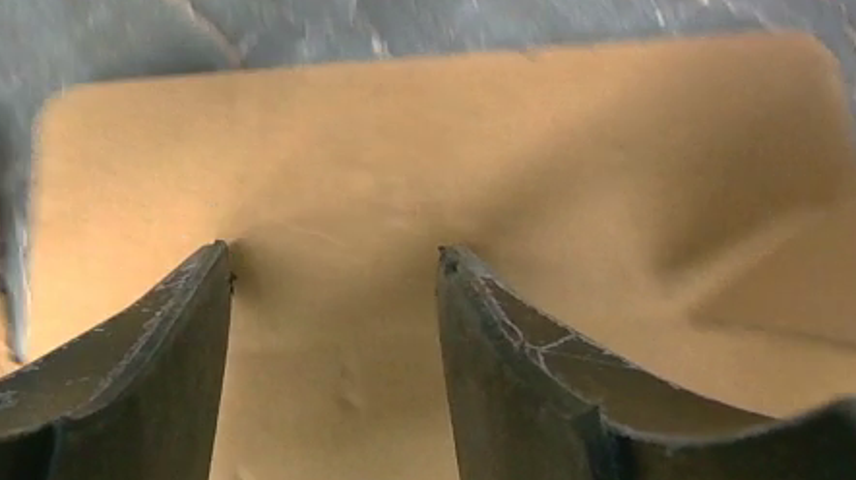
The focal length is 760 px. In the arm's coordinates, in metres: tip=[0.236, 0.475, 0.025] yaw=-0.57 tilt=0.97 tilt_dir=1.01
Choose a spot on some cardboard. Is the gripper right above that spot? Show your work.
Cardboard: pixel (626, 180)
Going straight down, the gripper lands at: (331, 262)
Gap right in the picture: about 0.060 m
Gap up in the picture: about 0.017 m
Picture right, in the arm's axes = (cos(yaw), sin(yaw)) = (cos(-0.57), sin(-0.57)) = (0.842, -0.540)
Picture up, in the arm's axes = (-sin(yaw), cos(yaw)) = (0.540, 0.842)
Move = gap right * picture right + gap up * picture up = 0.060 * (0.842, -0.540) + 0.017 * (0.540, 0.842) = (0.060, -0.018) m
Goal = tip + move = (0.236, 0.475) + (0.060, -0.018) = (0.296, 0.457) m
Length of the move = sqrt(0.060^2 + (-0.018)^2) = 0.063 m
Lined up (within 0.02 m)? 0.063 >= 0.02, so no
